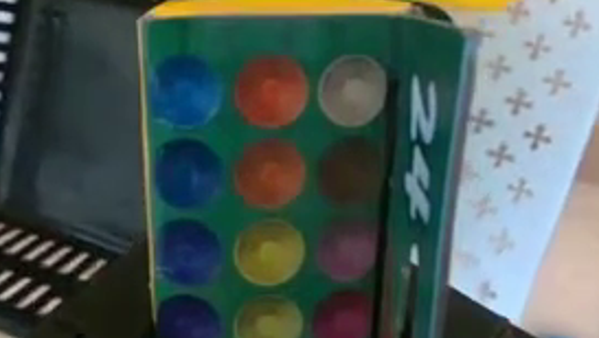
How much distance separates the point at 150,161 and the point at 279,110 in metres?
0.016

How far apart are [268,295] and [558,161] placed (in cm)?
15.1

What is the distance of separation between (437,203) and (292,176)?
0.016m

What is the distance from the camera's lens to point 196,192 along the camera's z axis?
0.261 feet

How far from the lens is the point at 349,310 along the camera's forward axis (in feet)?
0.277

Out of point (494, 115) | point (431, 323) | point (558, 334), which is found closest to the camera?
point (431, 323)

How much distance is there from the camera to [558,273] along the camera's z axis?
1.152 feet

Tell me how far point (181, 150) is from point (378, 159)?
0.073 feet

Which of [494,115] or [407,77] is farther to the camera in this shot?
[494,115]

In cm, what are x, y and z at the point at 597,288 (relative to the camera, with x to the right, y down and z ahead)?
(13.5, 5.4, 34.8)

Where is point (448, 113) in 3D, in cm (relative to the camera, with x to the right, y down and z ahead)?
(1.4, -0.6, 7.3)

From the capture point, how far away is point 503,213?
0.217 meters

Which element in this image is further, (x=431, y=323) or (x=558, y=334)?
(x=558, y=334)

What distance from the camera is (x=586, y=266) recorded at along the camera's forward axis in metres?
0.348

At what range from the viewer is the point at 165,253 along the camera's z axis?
0.264 ft

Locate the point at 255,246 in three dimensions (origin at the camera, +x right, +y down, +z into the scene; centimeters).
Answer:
(-0.5, 0.9, 8.2)

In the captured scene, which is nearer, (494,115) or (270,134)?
(270,134)

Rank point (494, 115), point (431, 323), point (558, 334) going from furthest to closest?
point (558, 334)
point (494, 115)
point (431, 323)

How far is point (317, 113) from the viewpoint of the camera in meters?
0.080

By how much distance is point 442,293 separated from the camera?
0.072 metres

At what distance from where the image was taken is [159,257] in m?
0.080

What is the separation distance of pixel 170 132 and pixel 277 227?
1.6 cm
